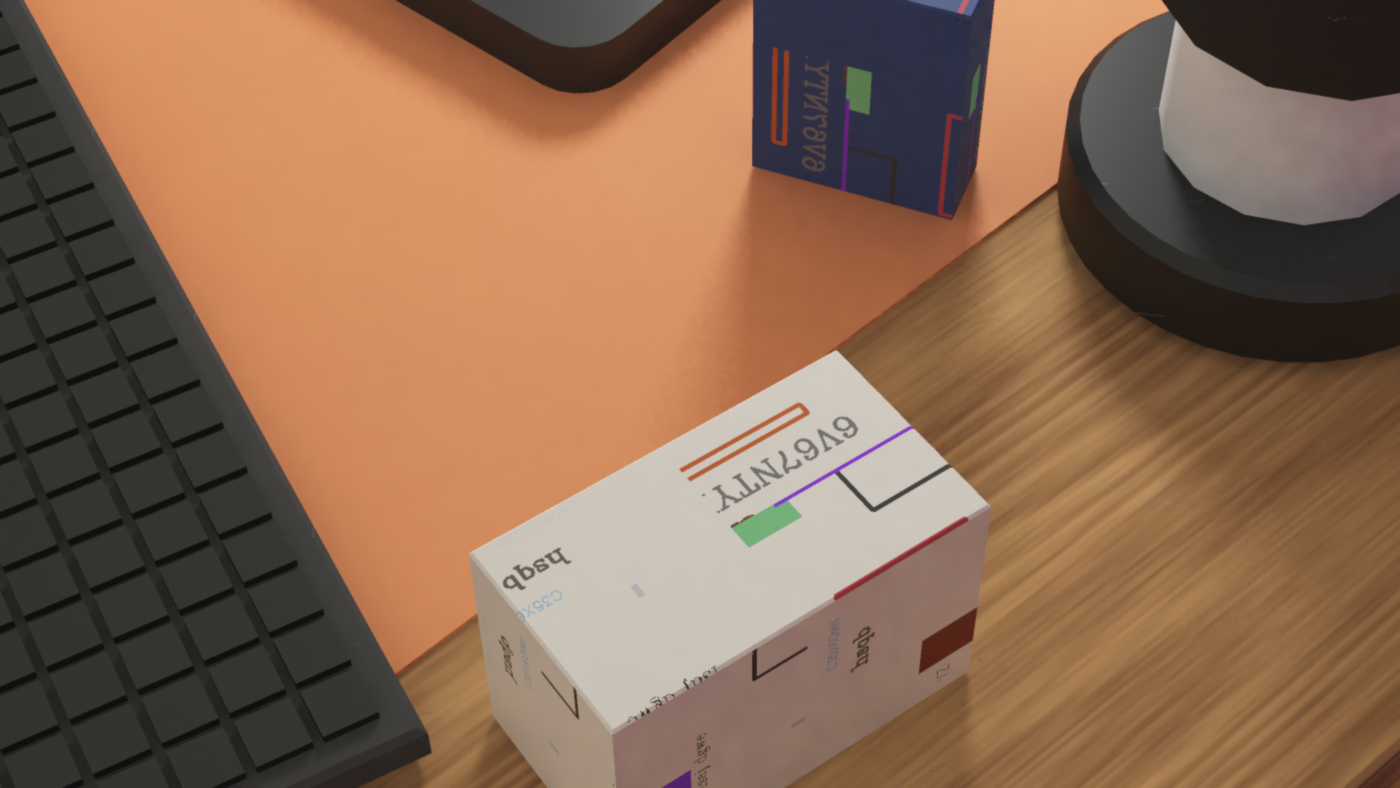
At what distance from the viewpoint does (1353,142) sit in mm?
681

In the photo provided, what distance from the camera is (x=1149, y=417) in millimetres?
705

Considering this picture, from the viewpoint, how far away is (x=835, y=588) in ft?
1.879

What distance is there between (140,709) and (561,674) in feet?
0.441

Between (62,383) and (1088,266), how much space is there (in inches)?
12.52

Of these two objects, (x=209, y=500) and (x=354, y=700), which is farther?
(x=209, y=500)

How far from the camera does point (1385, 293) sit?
2.270 ft

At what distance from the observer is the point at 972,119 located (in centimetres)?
73.9

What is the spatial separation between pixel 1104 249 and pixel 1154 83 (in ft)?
0.207

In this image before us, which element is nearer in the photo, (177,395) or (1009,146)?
(177,395)

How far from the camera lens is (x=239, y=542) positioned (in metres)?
0.656

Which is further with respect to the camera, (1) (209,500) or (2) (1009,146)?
(2) (1009,146)

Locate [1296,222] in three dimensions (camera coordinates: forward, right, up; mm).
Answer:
(705, 180, 52)

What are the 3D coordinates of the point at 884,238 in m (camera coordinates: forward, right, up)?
(0.752, 0.060, 0.050)

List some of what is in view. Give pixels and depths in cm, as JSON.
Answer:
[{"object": "box", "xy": [736, 596], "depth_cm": 57.1}]

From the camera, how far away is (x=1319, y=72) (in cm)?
63.9

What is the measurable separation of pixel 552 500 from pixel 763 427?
0.337 feet

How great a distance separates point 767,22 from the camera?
2.371ft
